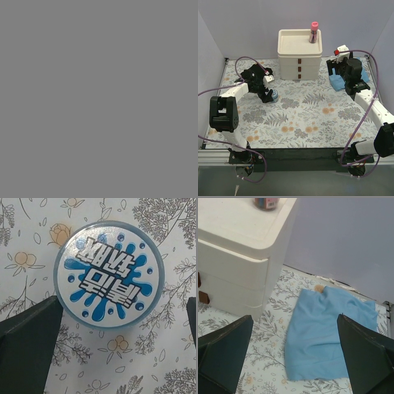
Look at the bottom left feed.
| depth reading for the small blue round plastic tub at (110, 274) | 5 inches |
